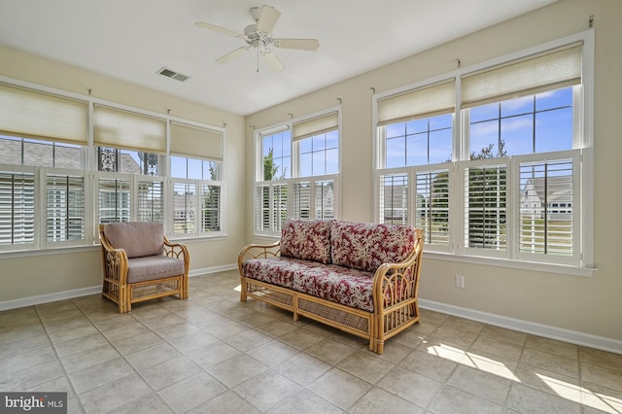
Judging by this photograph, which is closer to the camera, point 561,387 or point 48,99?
point 561,387

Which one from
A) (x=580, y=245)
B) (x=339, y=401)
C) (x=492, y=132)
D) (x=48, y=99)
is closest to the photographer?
(x=339, y=401)

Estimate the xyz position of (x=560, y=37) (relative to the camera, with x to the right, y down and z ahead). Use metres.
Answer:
(2.19, -1.49, 2.61)

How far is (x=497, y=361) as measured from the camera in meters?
2.26

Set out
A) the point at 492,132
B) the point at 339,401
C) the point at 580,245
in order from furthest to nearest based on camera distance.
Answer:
the point at 492,132 → the point at 580,245 → the point at 339,401

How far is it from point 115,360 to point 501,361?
2937mm

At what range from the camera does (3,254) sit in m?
3.32

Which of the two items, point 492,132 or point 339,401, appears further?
point 492,132

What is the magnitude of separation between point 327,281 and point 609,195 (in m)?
2.42

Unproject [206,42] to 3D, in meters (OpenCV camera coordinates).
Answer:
(-1.14, -1.79, 3.23)

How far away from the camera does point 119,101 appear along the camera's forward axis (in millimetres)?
4180

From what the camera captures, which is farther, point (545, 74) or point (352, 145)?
point (352, 145)

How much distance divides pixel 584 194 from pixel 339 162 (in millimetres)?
2599

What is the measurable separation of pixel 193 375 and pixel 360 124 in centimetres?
332

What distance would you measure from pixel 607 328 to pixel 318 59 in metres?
3.80

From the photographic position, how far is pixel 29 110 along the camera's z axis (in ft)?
11.5

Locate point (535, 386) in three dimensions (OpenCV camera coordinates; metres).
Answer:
(1.47, 1.17, 1.94)

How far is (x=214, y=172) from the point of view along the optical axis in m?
5.38

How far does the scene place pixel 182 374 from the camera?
207 cm

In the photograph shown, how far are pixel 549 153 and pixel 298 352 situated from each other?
110 inches

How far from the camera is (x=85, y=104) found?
390 cm

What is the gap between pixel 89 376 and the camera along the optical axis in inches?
80.3

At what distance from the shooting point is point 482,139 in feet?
10.1
